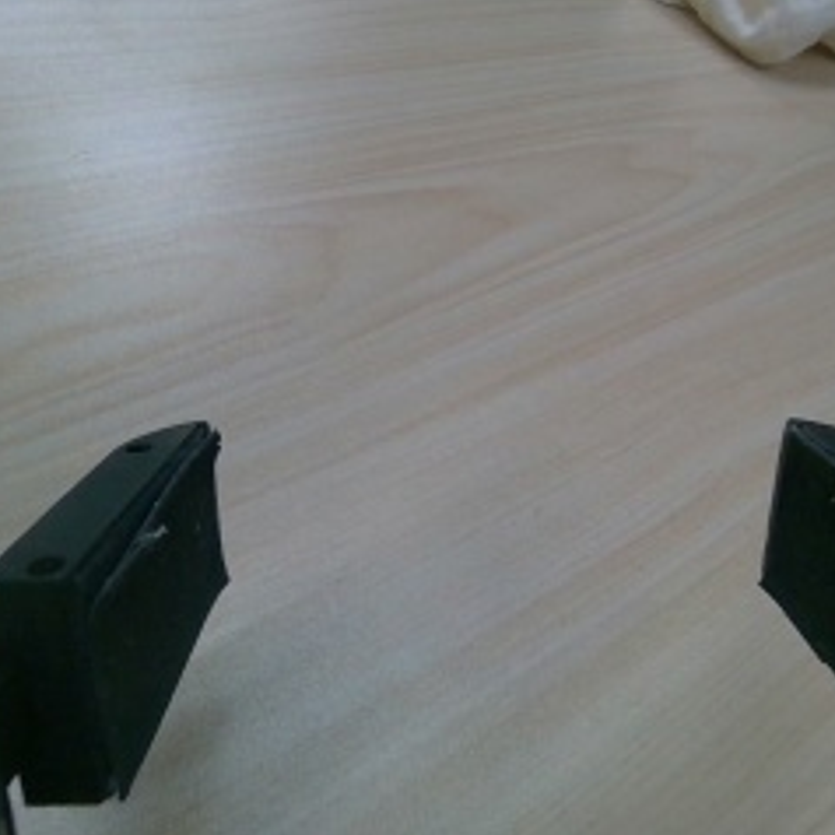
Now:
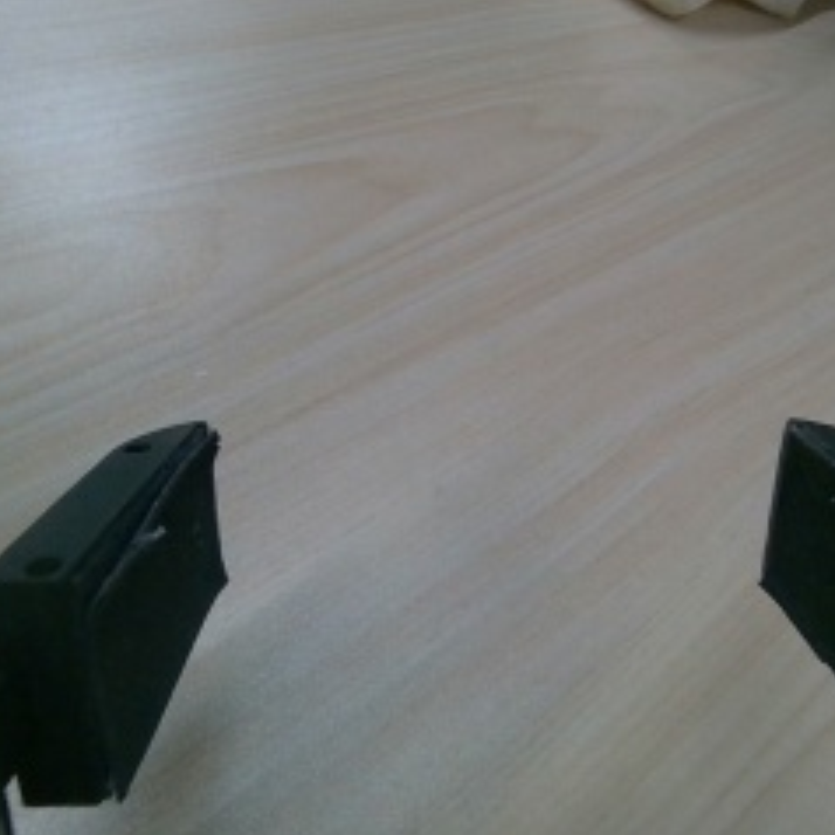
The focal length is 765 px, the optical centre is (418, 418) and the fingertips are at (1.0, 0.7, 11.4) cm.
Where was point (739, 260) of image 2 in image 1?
[826, 308]
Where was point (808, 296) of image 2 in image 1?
out of view
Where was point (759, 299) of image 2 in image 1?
out of view
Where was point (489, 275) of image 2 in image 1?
[584, 307]
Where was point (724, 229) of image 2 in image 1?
[812, 277]
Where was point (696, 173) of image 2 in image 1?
[785, 220]
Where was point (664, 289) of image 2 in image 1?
[753, 332]
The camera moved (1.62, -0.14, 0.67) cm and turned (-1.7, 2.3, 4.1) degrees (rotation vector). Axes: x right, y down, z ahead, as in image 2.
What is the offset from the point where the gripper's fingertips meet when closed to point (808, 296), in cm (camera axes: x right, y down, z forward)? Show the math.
Same point in image 1: out of view, so can't triangulate
Depth by eye ≈ 22.7 cm
Right of the camera = (x - centre x) * depth / focal length = (808 - 418) * 22.7 / 765 = 11.6 cm
Down from the camera = (y - centre y) * depth / focal length = (296 - 418) * 22.7 / 765 = -3.6 cm
Offset = (right, down, depth) - fingertips = (11.6, -3.6, 22.7) - (1.0, 0.7, 11.4) = (10.6, -4.3, 11.3) cm
Is that point where the fingertips would close? no
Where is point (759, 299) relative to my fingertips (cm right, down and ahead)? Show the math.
Same point in image 1: out of view, so can't triangulate
Depth by eye ≈ 22.1 cm
Right of the camera = (x - centre x) * depth / focal length = (759 - 418) * 22.1 / 765 = 9.9 cm
Down from the camera = (y - centre y) * depth / focal length = (299 - 418) * 22.1 / 765 = -3.4 cm
Offset = (right, down, depth) - fingertips = (9.9, -3.4, 22.1) - (1.0, 0.7, 11.4) = (8.9, -4.1, 10.7) cm
Is that point where the fingertips would close? no
